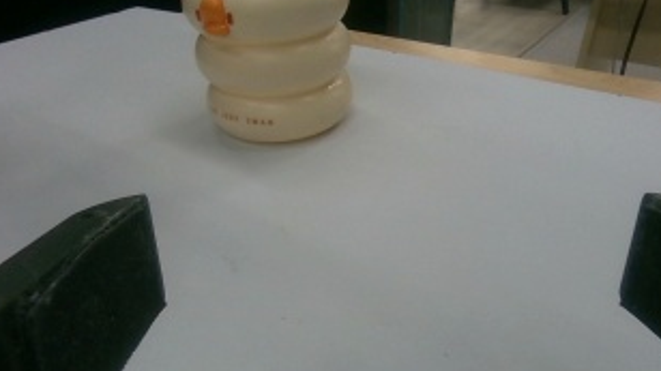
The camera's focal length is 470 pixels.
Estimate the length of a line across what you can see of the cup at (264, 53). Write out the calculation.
Physical span ~ 9.5 cm
Opposite edges: (196, 53), (348, 53)
Span in the image = 348 - 196 = 152 px
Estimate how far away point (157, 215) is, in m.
0.26
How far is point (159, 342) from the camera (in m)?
0.19
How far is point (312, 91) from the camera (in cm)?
29.8
